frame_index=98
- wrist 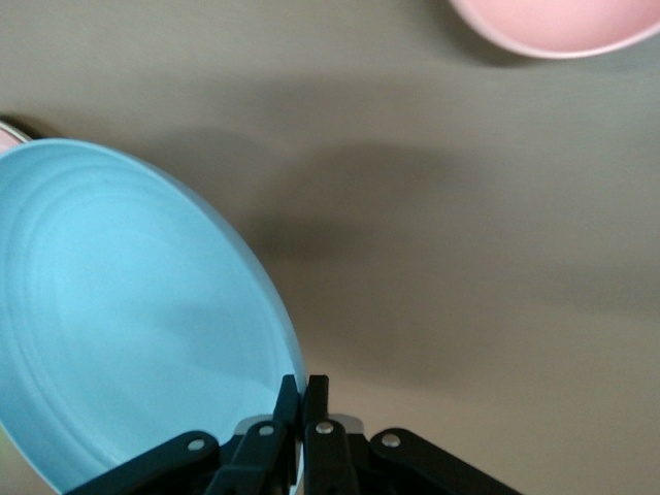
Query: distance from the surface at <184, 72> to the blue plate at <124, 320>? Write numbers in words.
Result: Nineteen centimetres
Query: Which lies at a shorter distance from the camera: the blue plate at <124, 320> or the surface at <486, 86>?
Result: The blue plate at <124, 320>
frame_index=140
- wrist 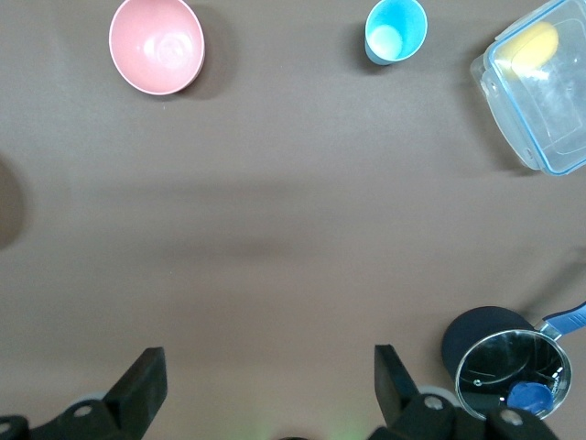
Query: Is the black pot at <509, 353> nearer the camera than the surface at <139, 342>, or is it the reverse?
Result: The black pot at <509, 353>
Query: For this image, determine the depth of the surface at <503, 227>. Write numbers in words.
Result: Fifty-seven centimetres
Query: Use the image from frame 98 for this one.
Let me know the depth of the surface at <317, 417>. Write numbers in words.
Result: Thirteen centimetres
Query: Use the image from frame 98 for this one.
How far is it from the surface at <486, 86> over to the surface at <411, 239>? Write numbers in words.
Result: Eleven centimetres
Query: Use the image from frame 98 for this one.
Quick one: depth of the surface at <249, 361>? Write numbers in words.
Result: Eighteen centimetres
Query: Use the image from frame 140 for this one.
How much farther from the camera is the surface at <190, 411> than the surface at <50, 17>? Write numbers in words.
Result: Fourteen centimetres
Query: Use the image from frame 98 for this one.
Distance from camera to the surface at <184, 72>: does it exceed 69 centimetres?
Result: No
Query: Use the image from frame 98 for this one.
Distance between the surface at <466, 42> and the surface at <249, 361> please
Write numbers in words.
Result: Twenty-two centimetres
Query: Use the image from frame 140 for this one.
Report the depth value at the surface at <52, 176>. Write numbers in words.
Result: Sixty centimetres
